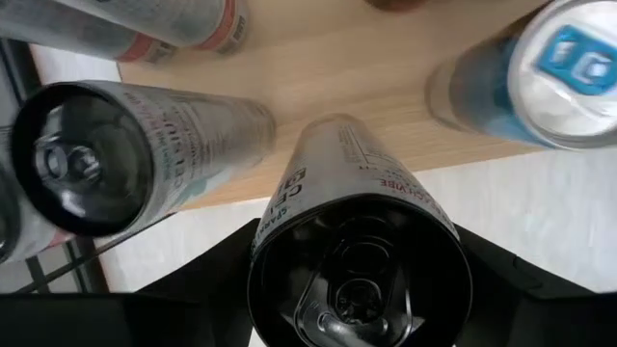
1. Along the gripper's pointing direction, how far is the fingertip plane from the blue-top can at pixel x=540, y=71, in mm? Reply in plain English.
To be level with the blue-top can at pixel x=540, y=71, the gripper must still advance 14 millimetres.
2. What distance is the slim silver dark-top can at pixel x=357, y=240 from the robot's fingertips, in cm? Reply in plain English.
The slim silver dark-top can at pixel x=357, y=240 is located 3.5 centimetres from the end effector's fingertips.
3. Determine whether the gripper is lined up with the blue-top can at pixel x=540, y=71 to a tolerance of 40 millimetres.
no
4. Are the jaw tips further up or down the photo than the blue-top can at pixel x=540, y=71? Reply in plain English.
The jaw tips are further down in the photo.
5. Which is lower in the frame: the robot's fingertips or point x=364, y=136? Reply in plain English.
In the frame, the robot's fingertips appear lower than point x=364, y=136.
